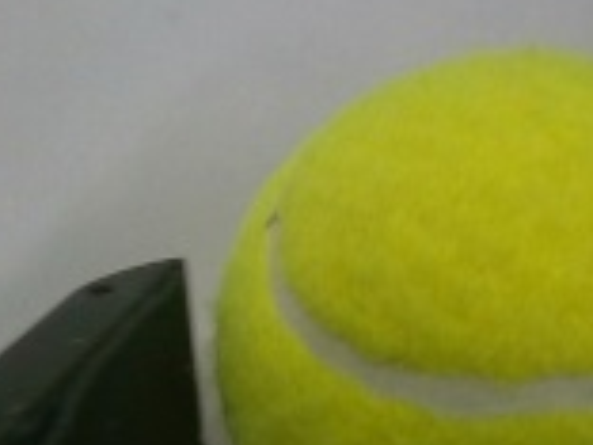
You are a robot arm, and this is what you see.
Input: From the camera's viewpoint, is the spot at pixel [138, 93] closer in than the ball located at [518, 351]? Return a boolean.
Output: False
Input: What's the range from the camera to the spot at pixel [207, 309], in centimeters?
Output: 12.8 cm
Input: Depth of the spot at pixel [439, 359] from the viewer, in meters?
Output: 0.065 m
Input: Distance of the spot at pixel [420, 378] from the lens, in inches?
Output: 2.6 in
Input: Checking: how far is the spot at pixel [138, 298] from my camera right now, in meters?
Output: 0.087 m
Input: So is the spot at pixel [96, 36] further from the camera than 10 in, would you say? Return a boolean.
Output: False
